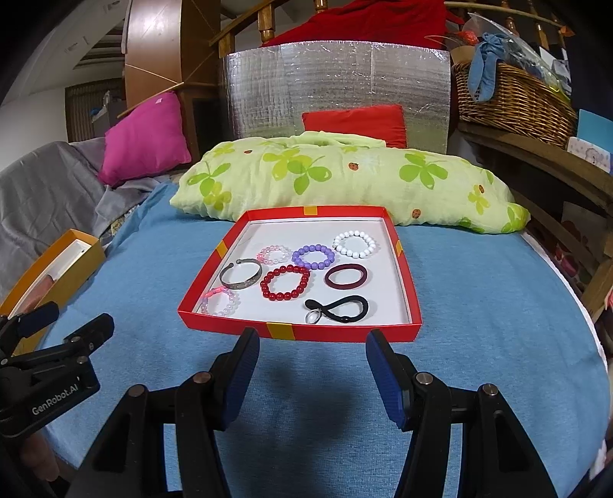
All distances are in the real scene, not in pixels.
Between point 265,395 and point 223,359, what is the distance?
12.8 centimetres

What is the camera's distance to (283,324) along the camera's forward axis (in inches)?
8.75

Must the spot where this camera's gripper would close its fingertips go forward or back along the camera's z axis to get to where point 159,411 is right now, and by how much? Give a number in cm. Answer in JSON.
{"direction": "back", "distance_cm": 6.9}

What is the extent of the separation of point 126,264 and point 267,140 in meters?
0.491

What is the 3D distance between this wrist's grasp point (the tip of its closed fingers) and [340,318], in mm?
123

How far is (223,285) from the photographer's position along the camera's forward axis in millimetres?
309

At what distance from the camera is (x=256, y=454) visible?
0.478ft

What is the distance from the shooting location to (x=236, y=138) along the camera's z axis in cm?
96.3

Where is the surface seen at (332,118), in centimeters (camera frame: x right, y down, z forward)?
(8.9, -60.8, 80.2)

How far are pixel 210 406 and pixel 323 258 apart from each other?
28.6cm

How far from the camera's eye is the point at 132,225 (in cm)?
51.3

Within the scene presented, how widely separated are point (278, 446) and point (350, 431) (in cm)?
6.0

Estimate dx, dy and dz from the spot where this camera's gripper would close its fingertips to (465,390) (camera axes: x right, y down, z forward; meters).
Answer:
(0.058, 0.010, -0.062)

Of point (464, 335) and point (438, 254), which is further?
point (438, 254)

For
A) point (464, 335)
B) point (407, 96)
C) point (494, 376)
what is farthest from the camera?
point (407, 96)

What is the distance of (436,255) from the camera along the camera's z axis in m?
0.342

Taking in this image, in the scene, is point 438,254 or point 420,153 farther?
point 420,153

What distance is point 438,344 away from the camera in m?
0.216

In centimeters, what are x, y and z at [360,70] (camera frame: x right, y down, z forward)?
(20.4, -81.5, 68.7)

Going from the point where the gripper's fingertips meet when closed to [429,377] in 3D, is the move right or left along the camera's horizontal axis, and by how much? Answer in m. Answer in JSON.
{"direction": "right", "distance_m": 0.043}

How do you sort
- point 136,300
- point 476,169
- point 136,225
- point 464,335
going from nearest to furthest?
point 464,335 → point 136,300 → point 476,169 → point 136,225

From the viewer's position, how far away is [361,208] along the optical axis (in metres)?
0.414

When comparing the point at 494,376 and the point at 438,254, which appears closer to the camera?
the point at 494,376

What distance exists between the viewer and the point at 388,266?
0.316m

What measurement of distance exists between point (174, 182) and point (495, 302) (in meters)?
0.861

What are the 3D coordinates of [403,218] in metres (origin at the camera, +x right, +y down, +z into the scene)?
(0.174, -0.096, 0.410)

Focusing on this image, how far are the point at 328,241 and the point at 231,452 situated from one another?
0.317 meters
